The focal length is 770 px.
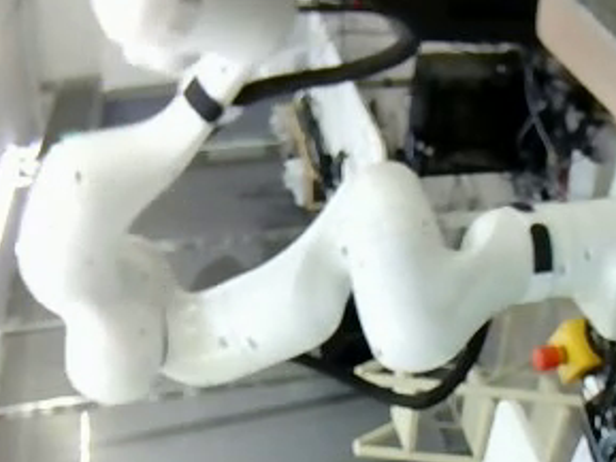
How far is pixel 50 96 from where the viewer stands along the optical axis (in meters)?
6.599

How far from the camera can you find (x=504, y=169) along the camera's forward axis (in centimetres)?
290.8

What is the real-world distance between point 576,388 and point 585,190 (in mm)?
1657

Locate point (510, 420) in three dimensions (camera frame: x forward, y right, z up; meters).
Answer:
(1.141, 0.310, -0.290)

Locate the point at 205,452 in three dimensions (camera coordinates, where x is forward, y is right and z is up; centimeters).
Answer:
(327.7, -46.2, -94.7)

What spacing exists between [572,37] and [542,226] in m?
0.218

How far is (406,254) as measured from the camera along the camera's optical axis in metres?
0.756

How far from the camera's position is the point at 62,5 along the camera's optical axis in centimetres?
620.3

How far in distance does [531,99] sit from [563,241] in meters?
2.036

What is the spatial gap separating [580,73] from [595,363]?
1.439ft

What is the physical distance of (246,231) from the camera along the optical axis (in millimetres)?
4586

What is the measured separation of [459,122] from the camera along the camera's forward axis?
2.883 meters

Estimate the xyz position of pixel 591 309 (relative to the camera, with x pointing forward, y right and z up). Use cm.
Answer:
(89.8, 34.3, -9.1)

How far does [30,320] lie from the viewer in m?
4.039

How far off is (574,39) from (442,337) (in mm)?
365

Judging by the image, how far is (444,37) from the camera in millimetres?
1885

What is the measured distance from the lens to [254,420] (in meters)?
3.443
